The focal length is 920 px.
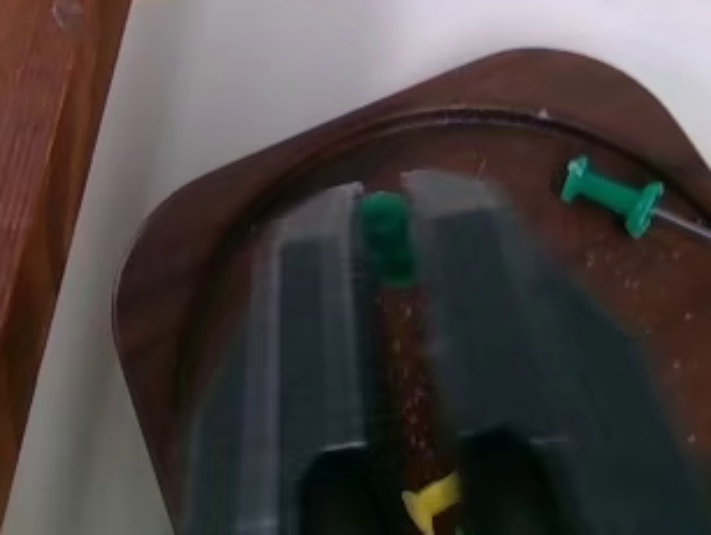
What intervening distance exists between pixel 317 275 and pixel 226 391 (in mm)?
14

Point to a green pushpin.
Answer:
(382, 238)

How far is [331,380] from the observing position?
0.071 m

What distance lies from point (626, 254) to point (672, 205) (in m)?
0.013

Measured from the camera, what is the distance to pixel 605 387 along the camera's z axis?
7.0cm

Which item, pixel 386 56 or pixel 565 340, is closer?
pixel 565 340

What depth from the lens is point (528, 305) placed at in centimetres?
7.5

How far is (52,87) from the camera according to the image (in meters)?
0.149

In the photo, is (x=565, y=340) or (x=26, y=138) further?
(x=26, y=138)

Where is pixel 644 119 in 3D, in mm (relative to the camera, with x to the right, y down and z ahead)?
(53, -27, 170)

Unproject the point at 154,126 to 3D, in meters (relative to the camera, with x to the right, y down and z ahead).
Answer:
(-0.036, -0.025, 0.163)

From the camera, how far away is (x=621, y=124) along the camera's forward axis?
16.9cm

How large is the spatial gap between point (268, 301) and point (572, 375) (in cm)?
2.5

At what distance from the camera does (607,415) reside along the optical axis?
68mm

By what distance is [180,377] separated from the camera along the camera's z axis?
0.140m

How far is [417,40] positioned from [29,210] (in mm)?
84

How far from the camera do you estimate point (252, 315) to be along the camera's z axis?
77 millimetres
